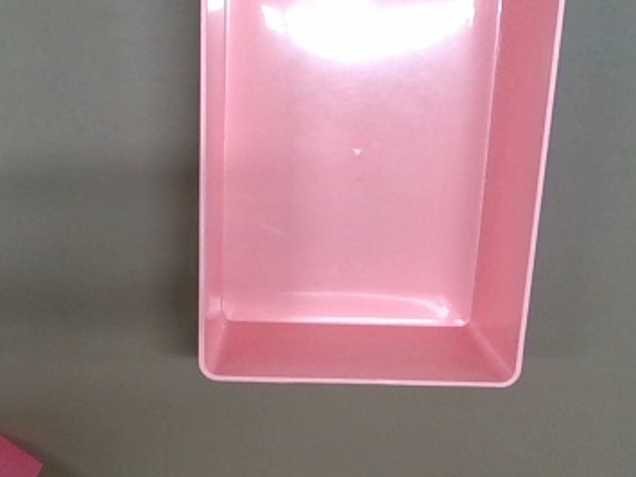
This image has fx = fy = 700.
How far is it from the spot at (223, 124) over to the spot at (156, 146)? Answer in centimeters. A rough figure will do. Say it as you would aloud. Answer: six centimetres
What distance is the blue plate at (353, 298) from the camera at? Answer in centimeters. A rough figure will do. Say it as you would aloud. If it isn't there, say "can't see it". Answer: can't see it
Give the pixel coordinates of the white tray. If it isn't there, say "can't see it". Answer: can't see it
